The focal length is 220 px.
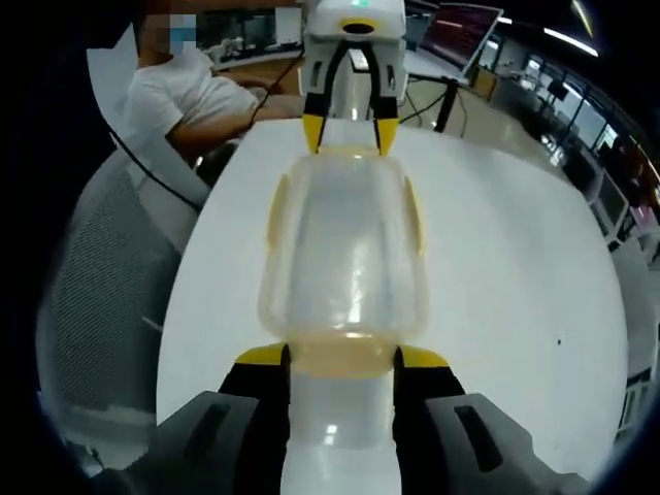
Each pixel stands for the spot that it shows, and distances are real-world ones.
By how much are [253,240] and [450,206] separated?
0.962ft

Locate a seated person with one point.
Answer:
[191,98]

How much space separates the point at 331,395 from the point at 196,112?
800 millimetres

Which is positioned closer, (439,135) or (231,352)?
(231,352)

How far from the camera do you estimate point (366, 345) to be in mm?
116

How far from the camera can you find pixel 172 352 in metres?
0.188

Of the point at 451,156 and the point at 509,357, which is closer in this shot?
the point at 509,357

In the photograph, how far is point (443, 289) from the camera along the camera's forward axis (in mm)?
239

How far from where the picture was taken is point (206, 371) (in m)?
0.183

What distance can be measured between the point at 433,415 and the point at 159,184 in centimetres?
36.3

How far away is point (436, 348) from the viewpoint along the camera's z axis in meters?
0.204

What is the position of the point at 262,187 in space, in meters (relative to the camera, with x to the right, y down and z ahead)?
(-0.118, -0.100, 0.317)

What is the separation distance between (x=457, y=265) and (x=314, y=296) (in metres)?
0.191

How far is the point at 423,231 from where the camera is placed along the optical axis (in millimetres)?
280

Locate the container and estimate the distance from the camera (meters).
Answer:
(345, 254), 0.195 meters

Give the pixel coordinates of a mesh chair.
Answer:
[93, 299]

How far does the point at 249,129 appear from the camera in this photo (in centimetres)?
50.1

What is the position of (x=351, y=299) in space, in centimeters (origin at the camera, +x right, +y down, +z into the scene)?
(1.1, 4.1, 18.3)

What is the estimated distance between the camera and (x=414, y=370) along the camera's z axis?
0.256ft

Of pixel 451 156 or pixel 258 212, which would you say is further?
pixel 451 156
